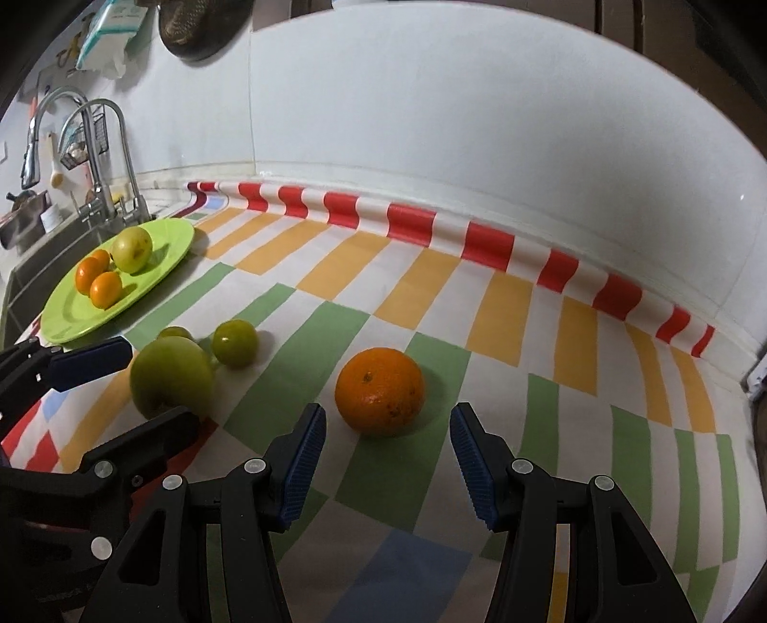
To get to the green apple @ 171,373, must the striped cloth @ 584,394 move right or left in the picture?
Left.
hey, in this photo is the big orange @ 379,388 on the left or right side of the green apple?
Right.
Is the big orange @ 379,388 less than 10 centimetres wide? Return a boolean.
True
